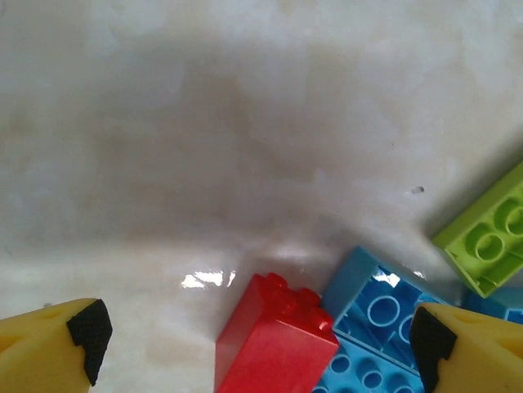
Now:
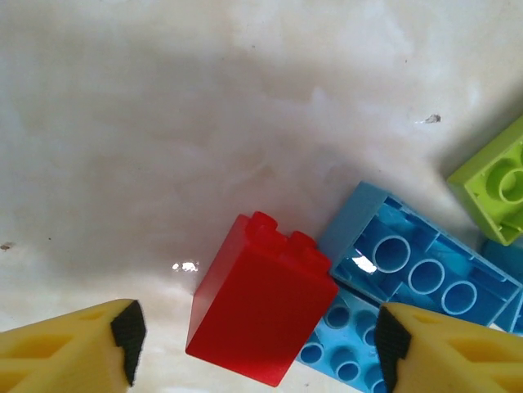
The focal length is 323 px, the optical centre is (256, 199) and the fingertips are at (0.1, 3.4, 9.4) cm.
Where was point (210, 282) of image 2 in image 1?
[232, 334]
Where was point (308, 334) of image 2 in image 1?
[315, 382]
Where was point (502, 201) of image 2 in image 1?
[479, 259]
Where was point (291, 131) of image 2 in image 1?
[296, 204]
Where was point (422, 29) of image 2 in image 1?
[405, 118]
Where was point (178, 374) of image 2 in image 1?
out of view
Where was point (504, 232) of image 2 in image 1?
[482, 286]
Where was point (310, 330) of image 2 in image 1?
[317, 378]
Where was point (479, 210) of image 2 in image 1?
[459, 268]
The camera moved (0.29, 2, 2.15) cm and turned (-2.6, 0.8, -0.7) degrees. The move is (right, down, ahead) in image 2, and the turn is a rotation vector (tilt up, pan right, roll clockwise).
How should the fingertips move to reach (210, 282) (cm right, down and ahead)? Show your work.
Match in image 1: (232, 334)
Lens distortion: small
Without the rotation = (232, 334) rotated by (2.6, -0.8, 0.7) degrees = (226, 317)
Shift in y = 317 - 282 = 35 px
Pixels from centre = 317 - 199 = 118 px
Depth = (focal length * move down - pixels from centre * move ahead) / shift = (323 * 2 - 118 * 2.15) / 35 = (646 - 253.7) / 35 = 392.3 / 35 = 11.2 cm
Right of the camera = (x - centre x) * depth / focal length = (210 - 256) * 11.2 / 323 = -1.6 cm
Down from the camera = (y - centre y) * depth / focal length = (282 - 199) * 11.2 / 323 = 2.9 cm
From the fingertips = (right, down, depth) - fingertips = (-1.6, 2.9, 11.2) - (0.1, 3.4, 9.4) = (-1.7, -0.5, 1.8) cm
If I closed now, would that point be between the fingertips? no
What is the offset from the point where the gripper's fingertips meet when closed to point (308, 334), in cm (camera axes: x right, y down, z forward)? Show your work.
Match in image 1: (315, 382)
Lens distortion: small, but the shift is too small to rely on once the turn is undone
Depth by eye: about 9.8 cm
Right of the camera = (x - centre x) * depth / focal length = (308 - 256) * 9.8 / 323 = 1.6 cm
Down from the camera = (y - centre y) * depth / focal length = (334 - 199) * 9.8 / 323 = 4.1 cm
From the fingertips = (right, down, depth) - fingertips = (1.6, 4.1, 9.8) - (0.1, 3.4, 9.4) = (1.5, 0.7, 0.4) cm
If I closed now, would that point be between the fingertips? yes
